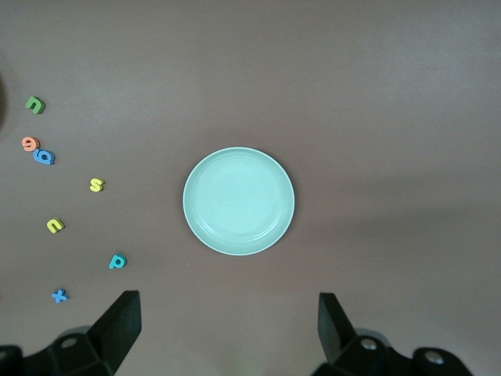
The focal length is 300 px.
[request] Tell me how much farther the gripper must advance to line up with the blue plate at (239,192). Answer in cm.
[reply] The blue plate at (239,192): 39.5 cm.
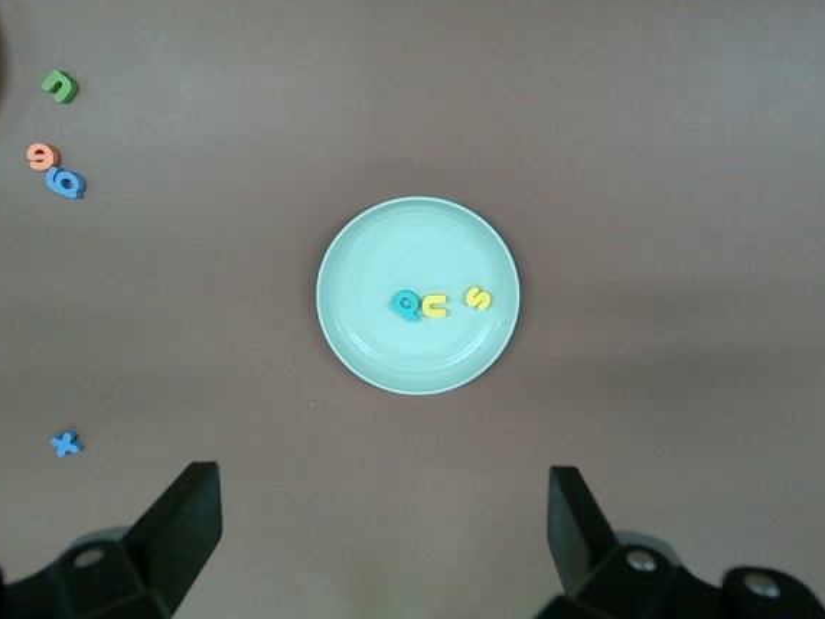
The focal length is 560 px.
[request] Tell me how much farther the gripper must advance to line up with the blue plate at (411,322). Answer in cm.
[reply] The blue plate at (411,322): 40.5 cm.
